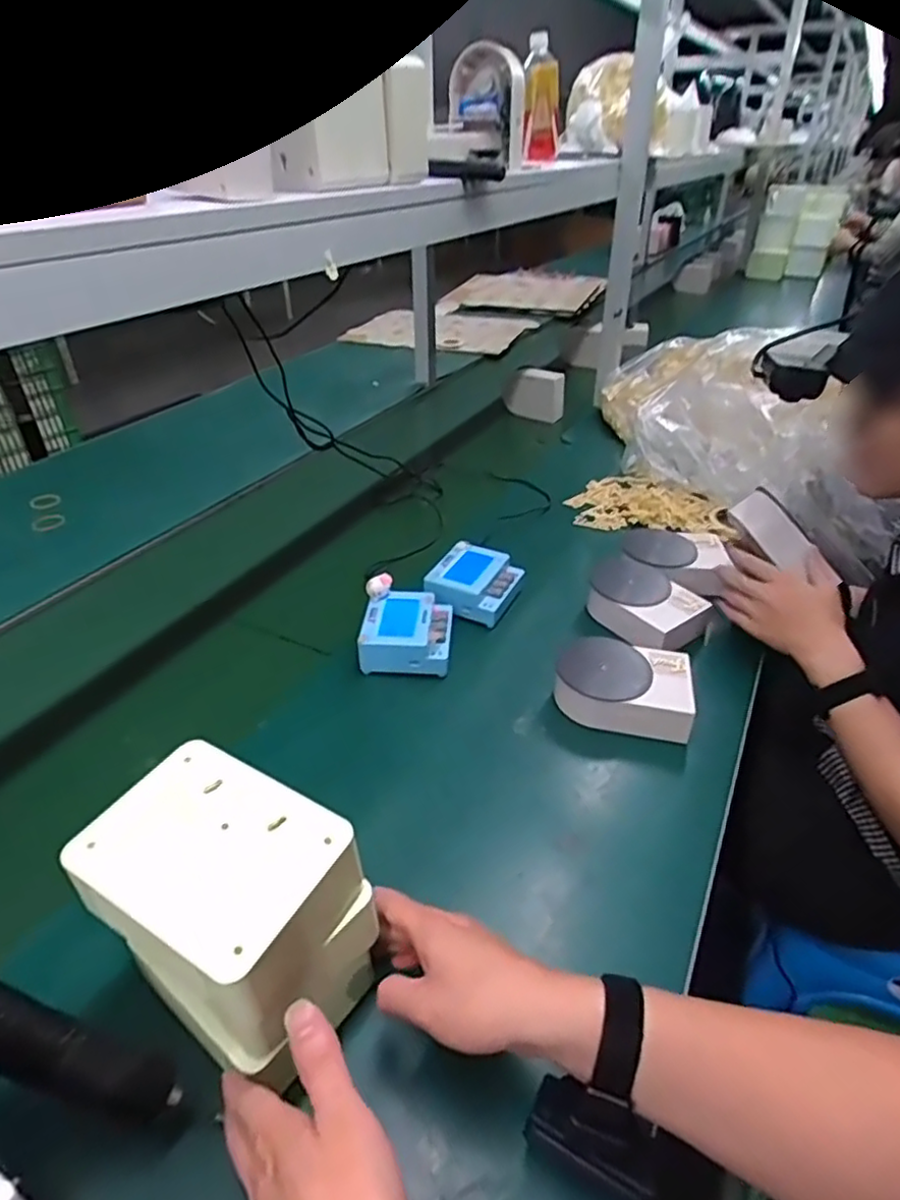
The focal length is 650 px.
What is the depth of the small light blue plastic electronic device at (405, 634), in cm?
76.5
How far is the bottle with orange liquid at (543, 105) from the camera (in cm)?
119.7
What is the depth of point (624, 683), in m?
0.67
